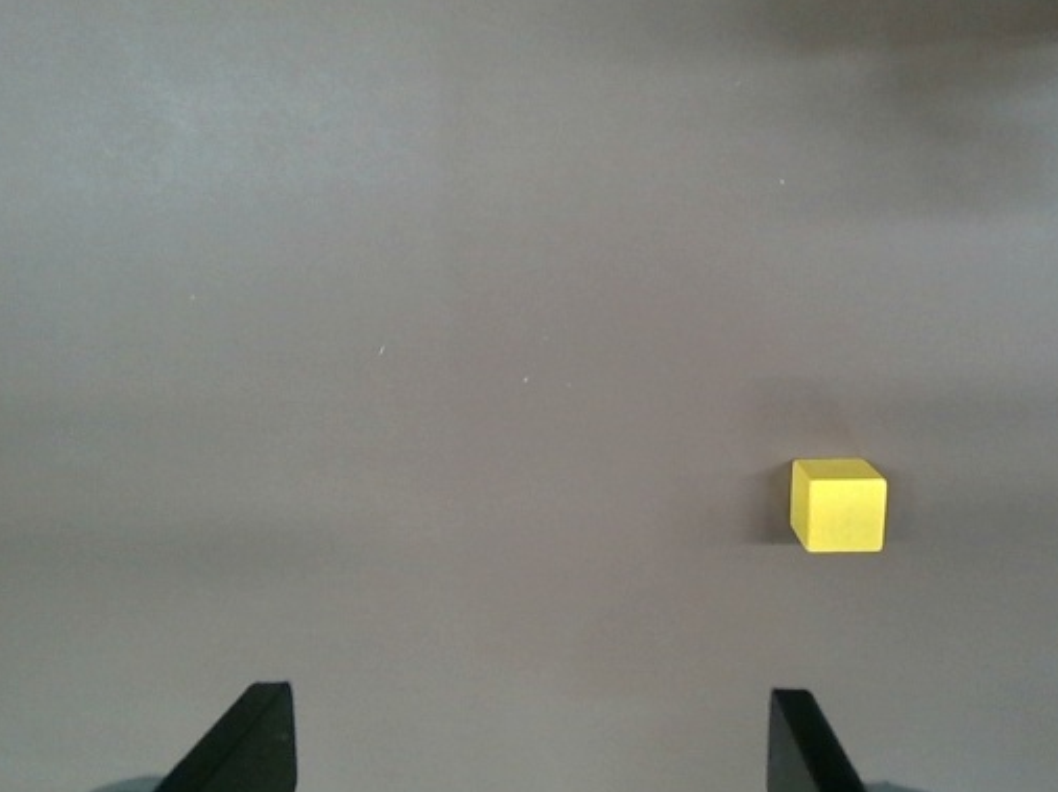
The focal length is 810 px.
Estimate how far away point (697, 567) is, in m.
0.581
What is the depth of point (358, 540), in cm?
58.1
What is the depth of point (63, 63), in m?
0.508
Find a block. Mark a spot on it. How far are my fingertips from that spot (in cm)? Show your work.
Where the fingertips would meet: pixel (539, 709), depth ≈ 16.4 cm
Block: pixel (835, 494), depth ≈ 51.5 cm
Forward = object depth - fingertip depth = 51.5 - 16.4 = 35.1 cm
Right of the fingertips ≈ 16.5 cm
Down from the fingertips ≈ -0.9 cm
Distance = sqrt(forward^2 + right^2 + down^2) = sqrt(35.1^2 + 16.5^2 + (-0.9)^2) = 38.8 cm
